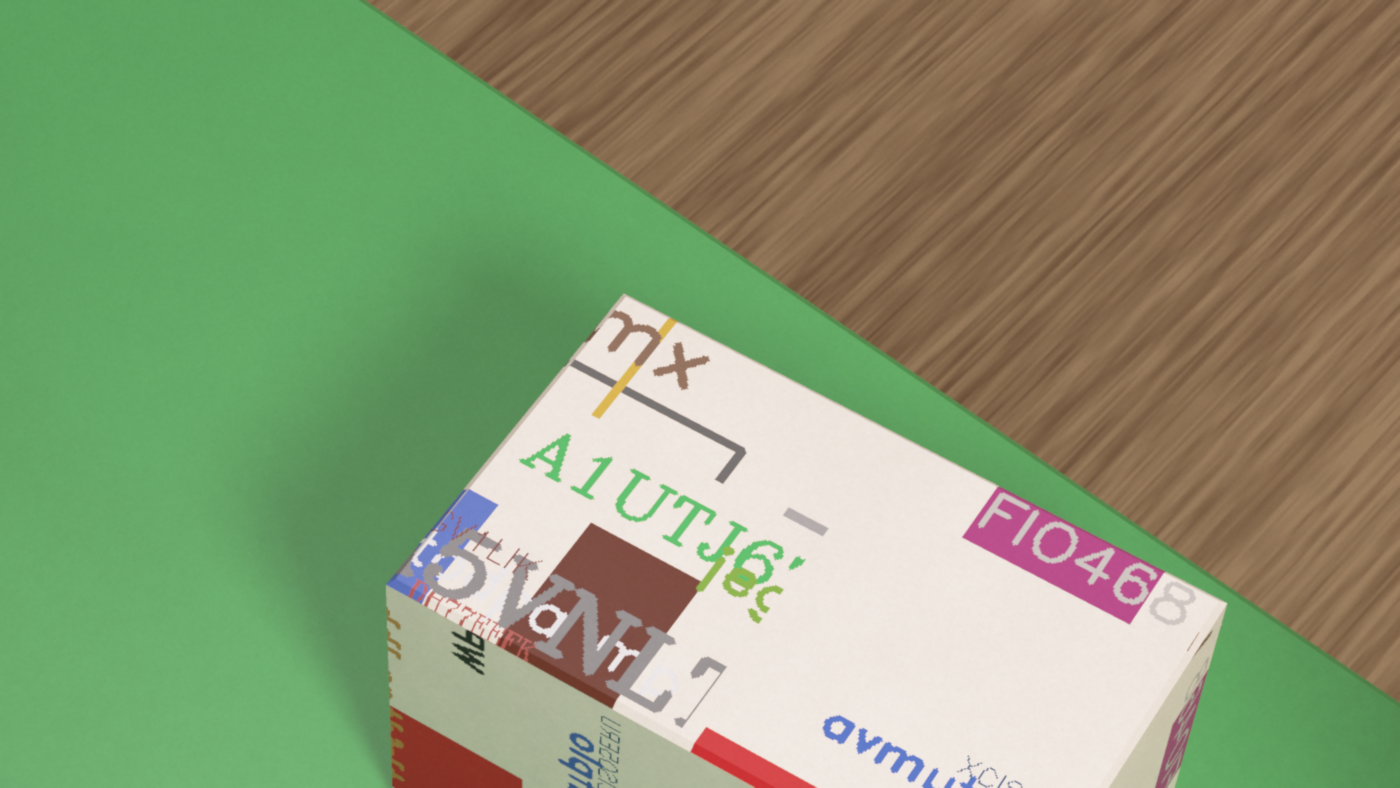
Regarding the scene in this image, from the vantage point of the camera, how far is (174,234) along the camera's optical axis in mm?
508

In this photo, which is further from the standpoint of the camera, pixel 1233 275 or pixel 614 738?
pixel 1233 275

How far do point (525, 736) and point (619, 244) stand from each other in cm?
10.2

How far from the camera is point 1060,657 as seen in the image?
16.46 inches

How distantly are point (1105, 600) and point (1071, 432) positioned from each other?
2.931 ft

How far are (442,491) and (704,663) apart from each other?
79 millimetres

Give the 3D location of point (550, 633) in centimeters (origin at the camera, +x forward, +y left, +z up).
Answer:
(41.7, 1.6, -2.6)

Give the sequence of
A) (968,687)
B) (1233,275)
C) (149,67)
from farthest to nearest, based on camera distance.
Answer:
1. (1233,275)
2. (149,67)
3. (968,687)

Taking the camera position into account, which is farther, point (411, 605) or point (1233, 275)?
point (1233, 275)

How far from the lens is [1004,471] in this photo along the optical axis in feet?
1.610

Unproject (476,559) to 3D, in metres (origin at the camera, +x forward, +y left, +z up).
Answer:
(0.422, 0.025, -0.018)

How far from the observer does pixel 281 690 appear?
0.465m

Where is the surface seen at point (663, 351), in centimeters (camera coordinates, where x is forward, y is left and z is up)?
(44.1, 0.4, 0.5)

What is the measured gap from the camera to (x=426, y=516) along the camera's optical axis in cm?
48.2

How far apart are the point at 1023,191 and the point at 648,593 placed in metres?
0.969

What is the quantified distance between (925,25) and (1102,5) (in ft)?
0.226

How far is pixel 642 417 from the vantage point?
43.5 centimetres

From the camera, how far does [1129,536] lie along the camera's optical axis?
48.5 centimetres

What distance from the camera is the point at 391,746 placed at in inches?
17.62

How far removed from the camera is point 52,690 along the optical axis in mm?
464

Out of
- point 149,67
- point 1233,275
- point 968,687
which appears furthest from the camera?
point 1233,275
